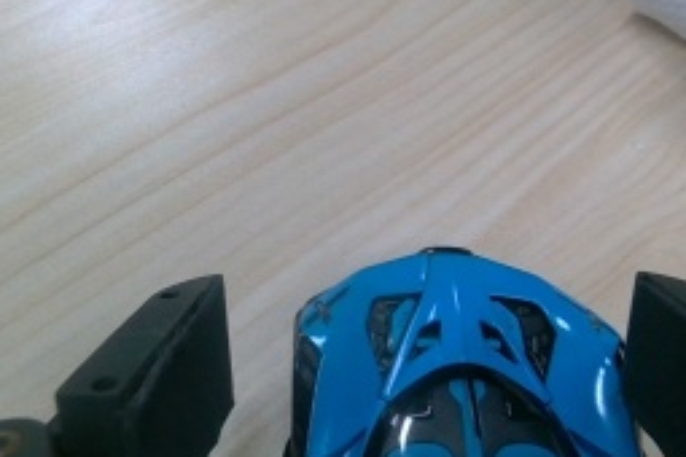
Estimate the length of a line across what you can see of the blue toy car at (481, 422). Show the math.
Physical size ≈ 5.4 cm
Edge pixels: (291, 422), (630, 422)
Apparent size = 630 - 291 = 339 px
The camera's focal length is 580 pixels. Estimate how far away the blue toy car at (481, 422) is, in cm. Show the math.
Distance from the camera = focal length · physical size / apparent size = 580 · 5.4 / 339 = 9.2 cm
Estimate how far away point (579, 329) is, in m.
0.102
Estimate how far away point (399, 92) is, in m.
0.172
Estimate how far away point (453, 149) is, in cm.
16.4
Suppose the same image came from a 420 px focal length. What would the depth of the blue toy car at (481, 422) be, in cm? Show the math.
Distance from the camera = focal length · physical size / apparent size = 420 · 5.4 / 339 = 6.7 cm
